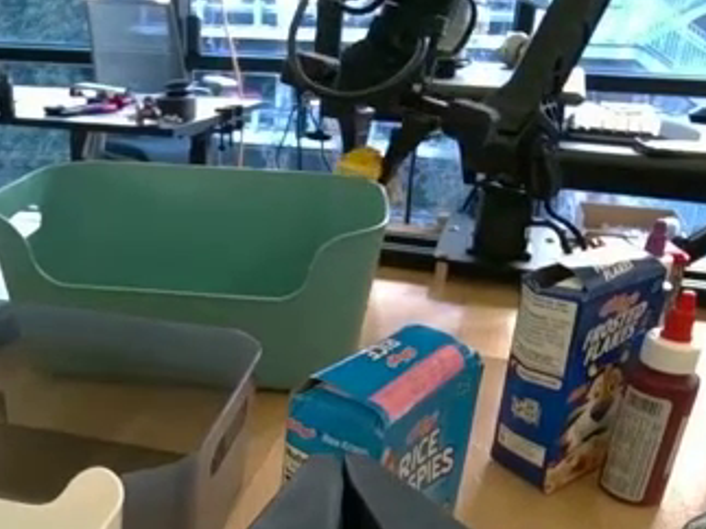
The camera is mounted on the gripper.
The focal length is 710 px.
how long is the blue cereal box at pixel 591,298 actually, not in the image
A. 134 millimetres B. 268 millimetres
A. 134 millimetres
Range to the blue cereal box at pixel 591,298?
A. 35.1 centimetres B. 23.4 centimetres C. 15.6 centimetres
A. 35.1 centimetres
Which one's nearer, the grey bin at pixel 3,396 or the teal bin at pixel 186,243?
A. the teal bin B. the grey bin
B. the grey bin
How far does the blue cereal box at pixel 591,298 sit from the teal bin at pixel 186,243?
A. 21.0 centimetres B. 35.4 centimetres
B. 35.4 centimetres
